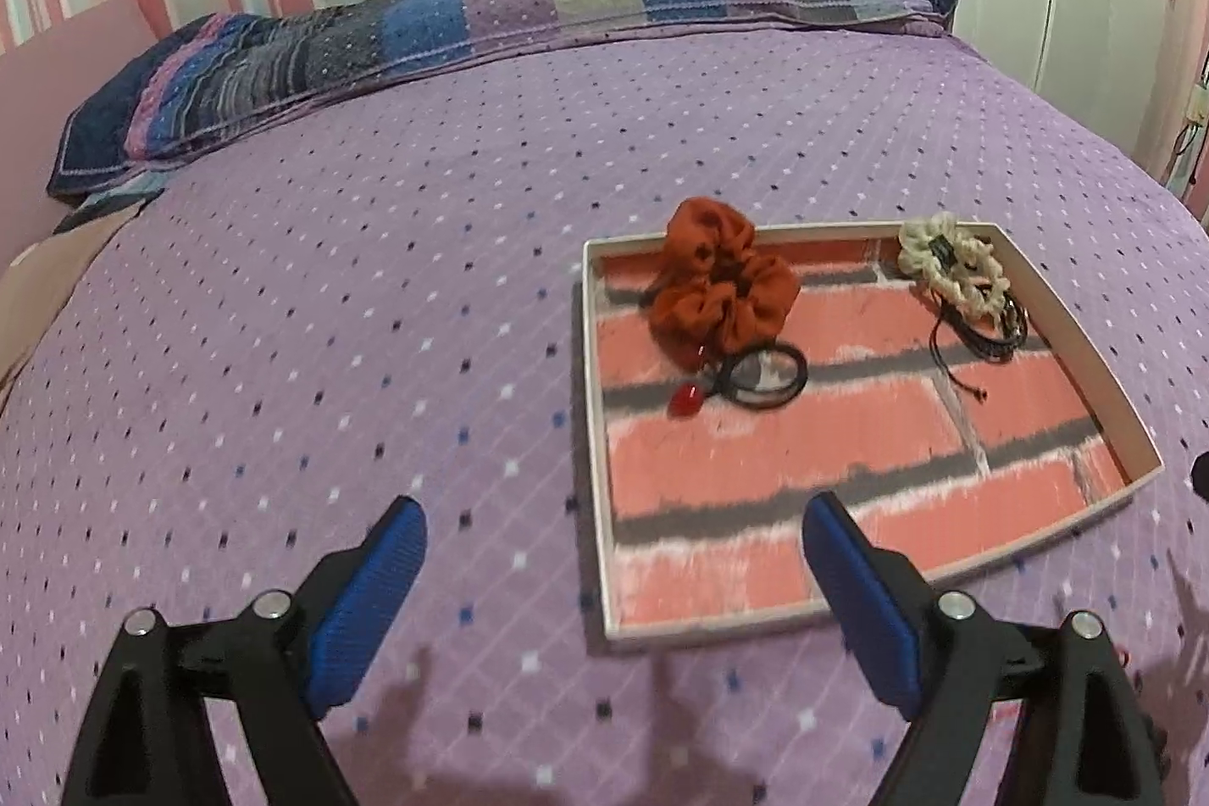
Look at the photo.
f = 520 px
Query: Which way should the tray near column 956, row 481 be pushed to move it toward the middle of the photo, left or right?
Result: Left
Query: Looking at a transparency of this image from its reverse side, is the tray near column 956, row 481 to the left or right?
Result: Left
